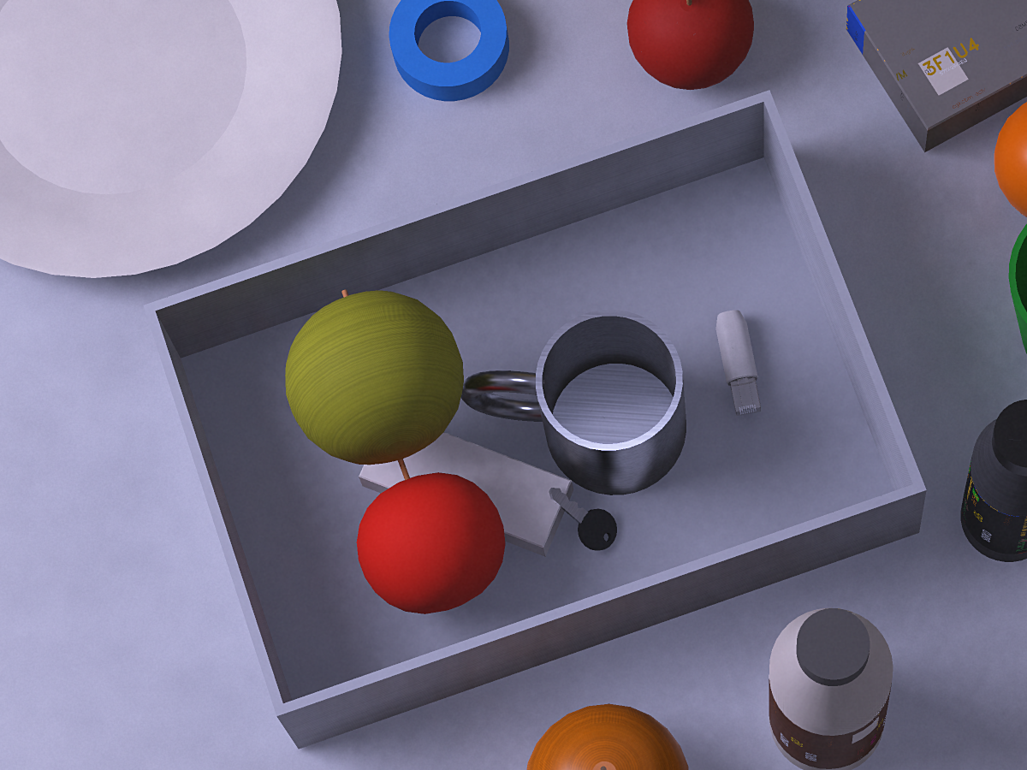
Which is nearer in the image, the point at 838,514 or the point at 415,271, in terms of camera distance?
the point at 838,514

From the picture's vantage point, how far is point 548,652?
1578mm

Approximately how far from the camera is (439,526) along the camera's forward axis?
60.64 inches

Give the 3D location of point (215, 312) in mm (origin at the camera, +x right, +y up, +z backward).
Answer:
(-137, 33, -1606)

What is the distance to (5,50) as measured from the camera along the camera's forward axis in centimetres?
169.8

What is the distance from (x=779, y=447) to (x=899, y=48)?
197 mm

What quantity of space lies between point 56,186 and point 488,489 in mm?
262

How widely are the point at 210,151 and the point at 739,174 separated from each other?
253 mm

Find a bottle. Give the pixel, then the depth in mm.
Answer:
(828, 690), 1450 mm

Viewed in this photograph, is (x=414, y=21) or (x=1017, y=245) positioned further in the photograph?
(x=414, y=21)

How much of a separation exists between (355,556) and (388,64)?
24.5cm

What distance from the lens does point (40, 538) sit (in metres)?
1.629

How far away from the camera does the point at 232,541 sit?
156.0 centimetres

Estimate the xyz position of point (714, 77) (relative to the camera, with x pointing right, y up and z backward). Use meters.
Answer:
(0.094, 0.144, -1.640)

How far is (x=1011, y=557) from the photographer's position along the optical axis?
1.587 m

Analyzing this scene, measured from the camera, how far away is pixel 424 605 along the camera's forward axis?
1.553 metres

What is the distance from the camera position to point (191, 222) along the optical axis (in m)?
1.654
